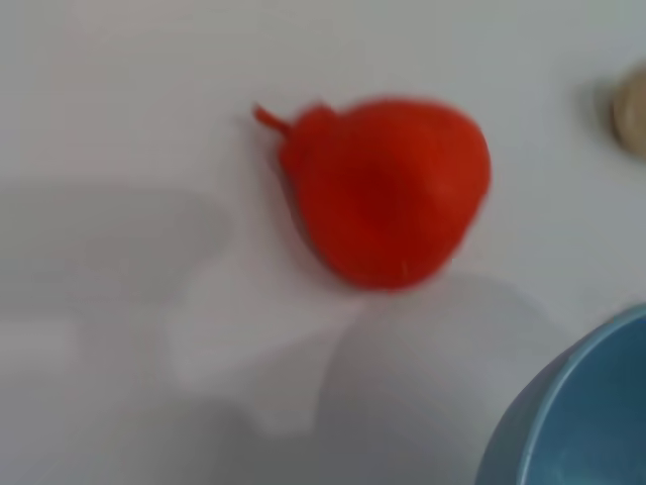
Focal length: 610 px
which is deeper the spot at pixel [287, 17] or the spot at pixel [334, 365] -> the spot at pixel [287, 17]
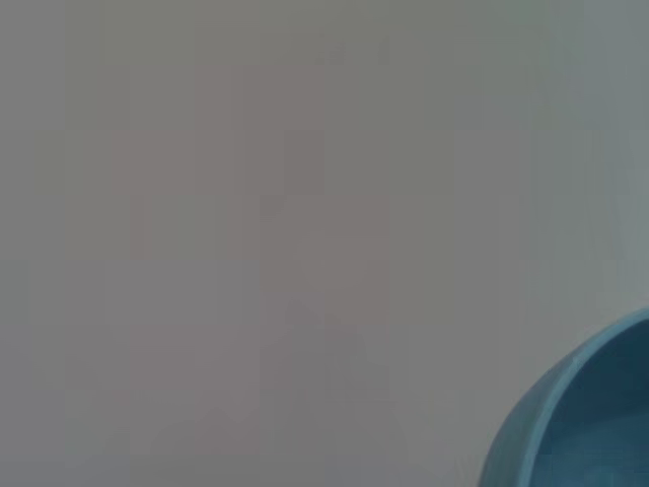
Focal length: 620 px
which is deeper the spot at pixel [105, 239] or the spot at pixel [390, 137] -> the spot at pixel [390, 137]
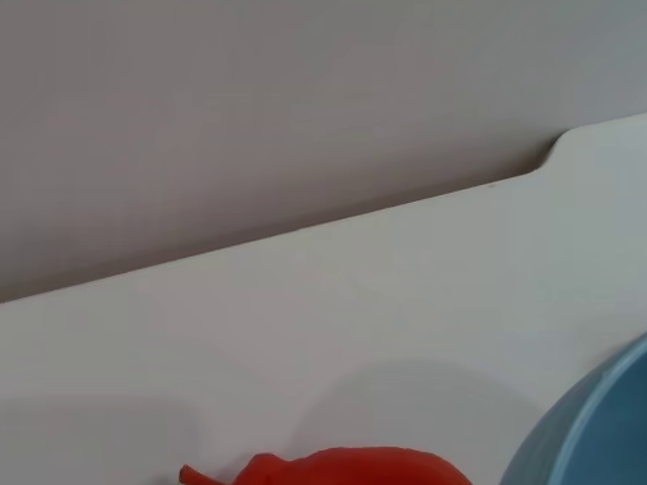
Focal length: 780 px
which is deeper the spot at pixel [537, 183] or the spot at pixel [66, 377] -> the spot at pixel [537, 183]
